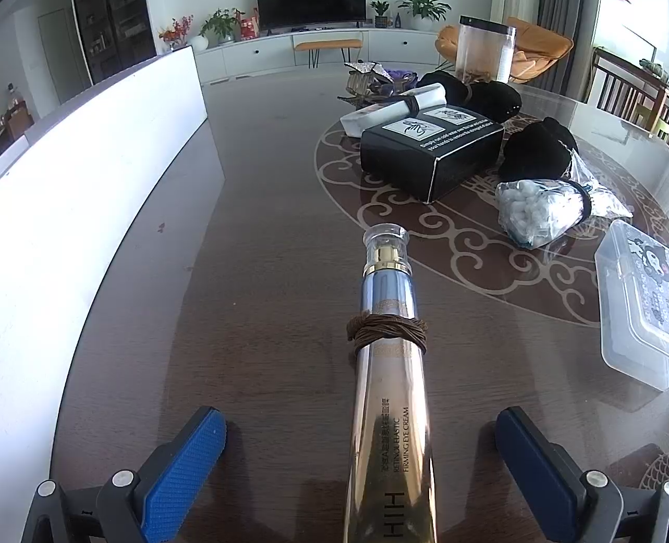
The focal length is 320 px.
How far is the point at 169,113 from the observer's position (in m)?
0.253

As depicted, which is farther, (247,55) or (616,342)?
(247,55)

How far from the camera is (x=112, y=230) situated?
18.4cm

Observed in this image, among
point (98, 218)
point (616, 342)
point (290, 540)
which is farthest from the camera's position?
point (98, 218)

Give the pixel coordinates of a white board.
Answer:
[54,249]

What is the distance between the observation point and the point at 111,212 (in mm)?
182

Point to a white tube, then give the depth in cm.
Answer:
(393, 111), 22.4 cm

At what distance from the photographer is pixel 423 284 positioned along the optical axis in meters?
0.150

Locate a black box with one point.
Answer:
[432,152]

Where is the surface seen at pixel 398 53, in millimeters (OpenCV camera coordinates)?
(486, -1873, 2232)

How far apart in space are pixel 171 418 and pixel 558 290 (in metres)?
0.200

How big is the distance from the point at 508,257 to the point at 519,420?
0.101 metres

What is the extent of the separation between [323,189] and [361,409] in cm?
15.1

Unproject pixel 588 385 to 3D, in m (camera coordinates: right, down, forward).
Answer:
(0.116, 0.048, 0.106)

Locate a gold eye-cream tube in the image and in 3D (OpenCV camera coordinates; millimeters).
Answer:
[393, 426], at (17, 46, 86)

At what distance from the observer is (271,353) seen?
5.16 inches

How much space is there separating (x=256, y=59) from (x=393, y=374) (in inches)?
117.66

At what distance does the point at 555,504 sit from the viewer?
51 millimetres

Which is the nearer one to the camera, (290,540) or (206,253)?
(290,540)

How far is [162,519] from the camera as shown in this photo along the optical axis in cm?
5.5

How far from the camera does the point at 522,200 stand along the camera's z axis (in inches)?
5.81
